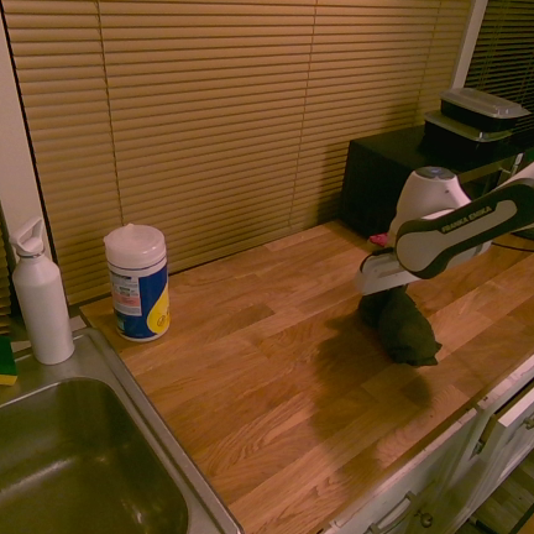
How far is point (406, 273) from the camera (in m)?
0.98
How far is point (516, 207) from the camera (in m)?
0.65
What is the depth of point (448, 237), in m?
0.73
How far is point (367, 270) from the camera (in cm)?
93.7
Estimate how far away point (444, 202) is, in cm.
83.9
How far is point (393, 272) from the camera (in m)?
0.96
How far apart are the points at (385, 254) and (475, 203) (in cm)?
25.7
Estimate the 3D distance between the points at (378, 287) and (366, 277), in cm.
4.5
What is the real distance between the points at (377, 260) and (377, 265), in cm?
1.3
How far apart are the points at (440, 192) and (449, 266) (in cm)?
13.3
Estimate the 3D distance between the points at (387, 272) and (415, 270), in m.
0.17
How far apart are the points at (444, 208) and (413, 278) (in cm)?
20.4
